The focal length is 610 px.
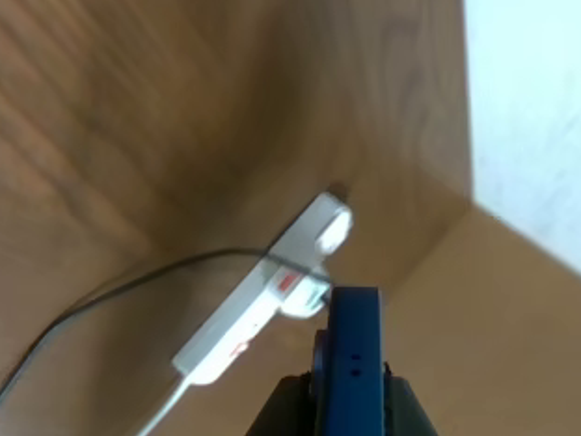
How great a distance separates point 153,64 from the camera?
331 millimetres

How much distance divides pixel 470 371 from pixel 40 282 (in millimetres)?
659

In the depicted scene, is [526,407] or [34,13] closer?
[34,13]

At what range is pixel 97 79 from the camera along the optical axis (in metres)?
0.313

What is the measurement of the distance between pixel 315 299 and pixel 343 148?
5.47 inches

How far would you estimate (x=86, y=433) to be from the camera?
0.530 m

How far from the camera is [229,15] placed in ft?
1.141

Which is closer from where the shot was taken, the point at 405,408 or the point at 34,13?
the point at 405,408

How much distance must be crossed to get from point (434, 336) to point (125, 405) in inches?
19.65

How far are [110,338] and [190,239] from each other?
0.094 m

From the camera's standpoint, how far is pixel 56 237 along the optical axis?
363 mm

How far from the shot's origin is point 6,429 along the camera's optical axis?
44.3cm

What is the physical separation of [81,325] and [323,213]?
23.0 centimetres

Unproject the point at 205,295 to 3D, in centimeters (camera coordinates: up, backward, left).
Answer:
(-6.6, -53.0, 7.1)

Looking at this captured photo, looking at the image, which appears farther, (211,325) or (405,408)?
(211,325)

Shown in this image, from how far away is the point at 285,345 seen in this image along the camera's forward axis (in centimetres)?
75.1

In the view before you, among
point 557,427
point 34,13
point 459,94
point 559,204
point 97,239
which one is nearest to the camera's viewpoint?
point 34,13

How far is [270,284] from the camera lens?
0.538 metres

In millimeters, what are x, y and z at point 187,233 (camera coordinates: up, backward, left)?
(-11, -455, 75)

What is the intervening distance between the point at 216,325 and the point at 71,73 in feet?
0.987

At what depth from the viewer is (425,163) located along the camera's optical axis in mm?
718

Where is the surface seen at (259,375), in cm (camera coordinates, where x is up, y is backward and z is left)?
(-19.0, -74.8, 3.5)

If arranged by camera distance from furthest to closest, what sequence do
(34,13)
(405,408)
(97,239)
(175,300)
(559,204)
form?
1. (559,204)
2. (175,300)
3. (97,239)
4. (34,13)
5. (405,408)
